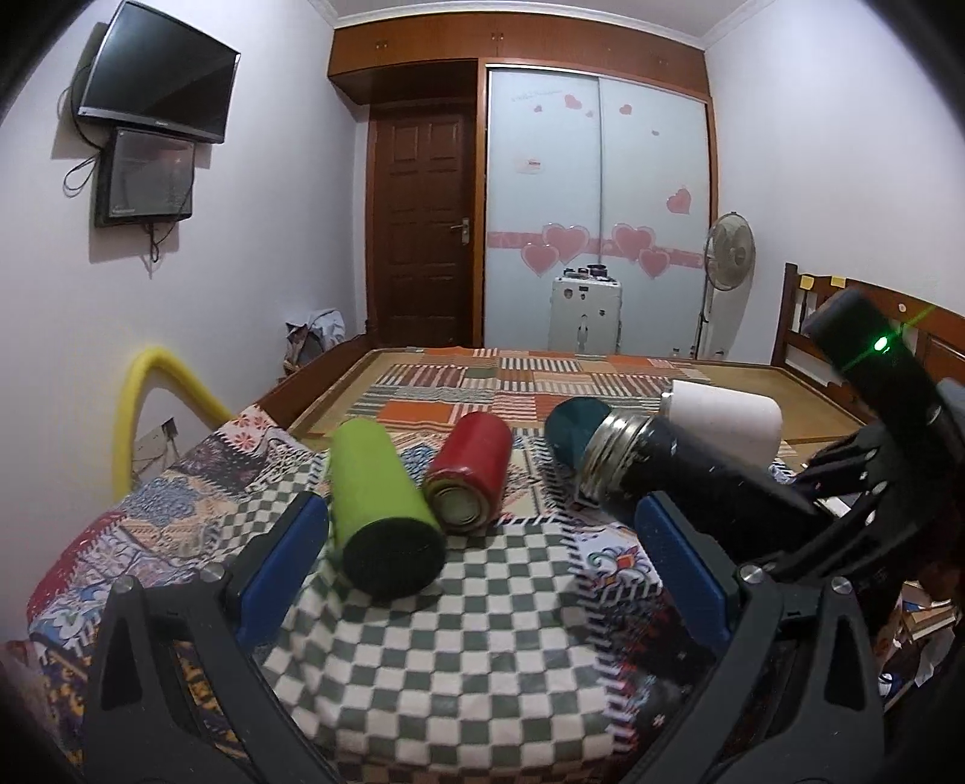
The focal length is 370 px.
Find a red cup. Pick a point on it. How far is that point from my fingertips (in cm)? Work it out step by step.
Where the fingertips would meet: pixel (482, 485), depth ≈ 13.1 cm
Red cup: pixel (471, 476), depth ≈ 25.3 cm
Ahead = object depth - fingertip depth = 25.3 - 13.1 = 12.2 cm
Right of the fingertips ≈ -0.8 cm
Down from the fingertips ≈ 2.6 cm
Straight-line distance = √(ahead² + right² + down²) = √(12.2² + (-0.8)² + 2.6²) = 12.5 cm
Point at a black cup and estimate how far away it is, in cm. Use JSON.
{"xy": [681, 476], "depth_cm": 15.8}
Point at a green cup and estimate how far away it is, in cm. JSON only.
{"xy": [374, 488], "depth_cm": 22.3}
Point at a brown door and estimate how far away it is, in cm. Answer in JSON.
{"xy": [422, 222], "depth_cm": 263.3}
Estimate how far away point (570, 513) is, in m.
0.29
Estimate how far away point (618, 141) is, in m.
1.81
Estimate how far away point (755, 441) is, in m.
0.29
